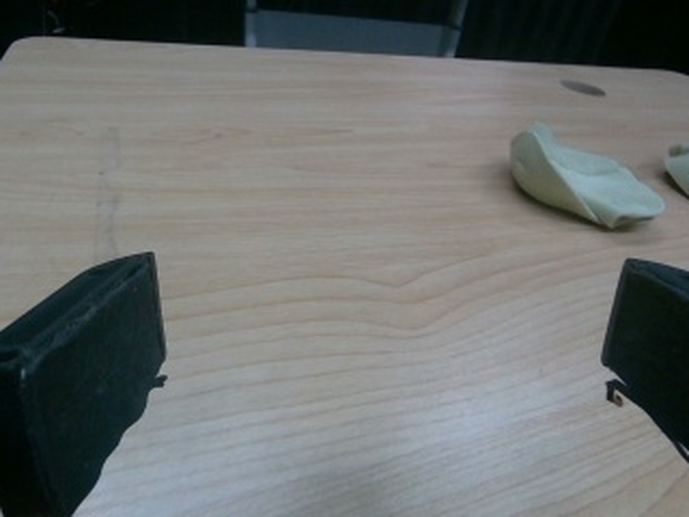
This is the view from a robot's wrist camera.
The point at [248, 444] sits 14.0 centimeters from the camera.
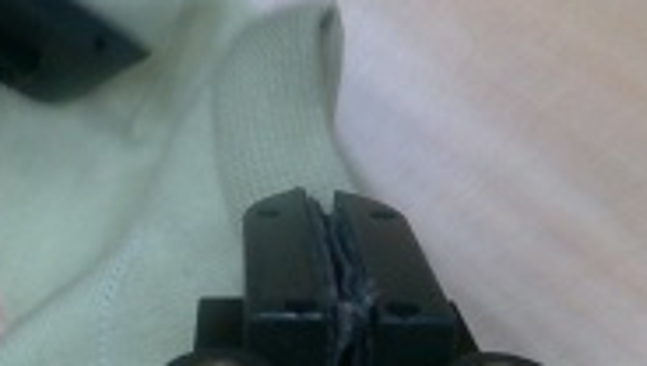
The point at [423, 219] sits 15.8 centimeters from the camera.
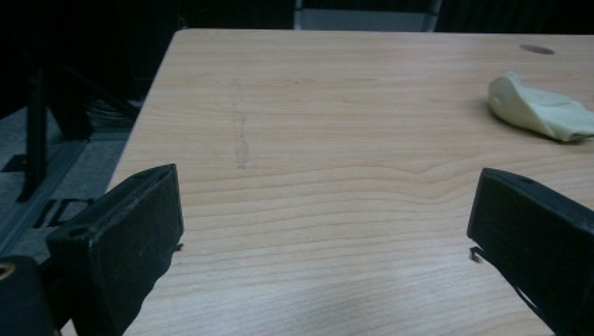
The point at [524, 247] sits 7.2 centimeters from the camera.
